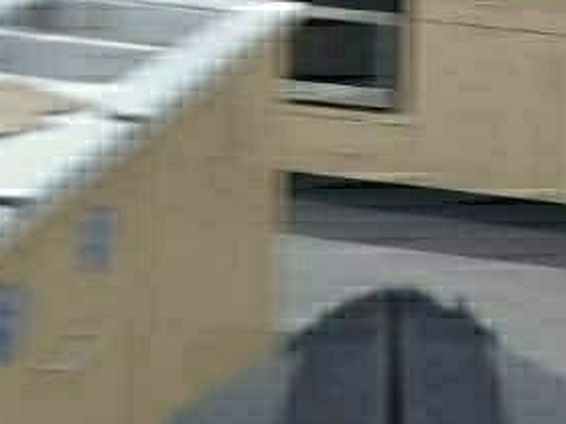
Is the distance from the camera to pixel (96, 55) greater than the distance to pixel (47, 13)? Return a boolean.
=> false
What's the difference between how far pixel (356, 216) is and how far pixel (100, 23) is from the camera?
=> 1.43 m
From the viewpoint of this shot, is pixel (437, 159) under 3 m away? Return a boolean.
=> false
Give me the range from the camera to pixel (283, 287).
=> 3.42 m
